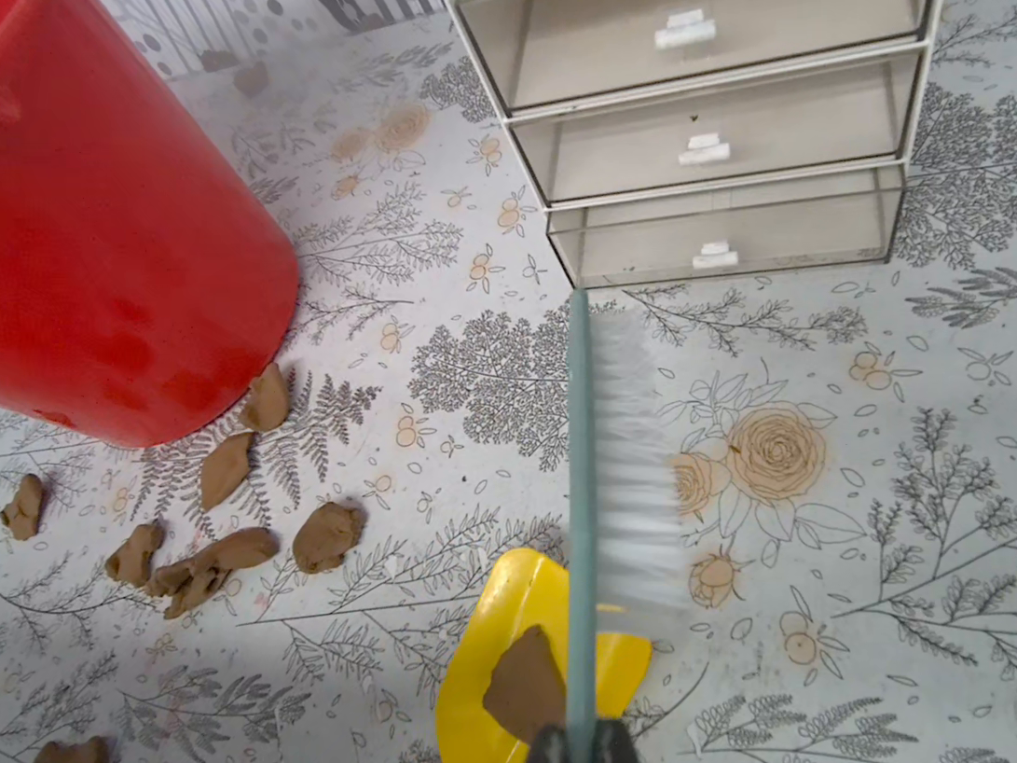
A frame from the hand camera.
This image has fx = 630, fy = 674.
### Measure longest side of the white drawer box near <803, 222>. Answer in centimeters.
approx. 15.0 centimeters

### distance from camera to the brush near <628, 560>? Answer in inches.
approx. 4.3 inches

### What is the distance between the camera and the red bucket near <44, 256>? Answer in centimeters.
approx. 25.4 centimeters

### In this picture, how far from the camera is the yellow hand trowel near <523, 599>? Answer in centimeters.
approx. 24.7 centimeters

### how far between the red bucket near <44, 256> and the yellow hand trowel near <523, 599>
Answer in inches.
approx. 9.2 inches

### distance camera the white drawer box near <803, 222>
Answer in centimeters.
approx. 27.1 centimeters

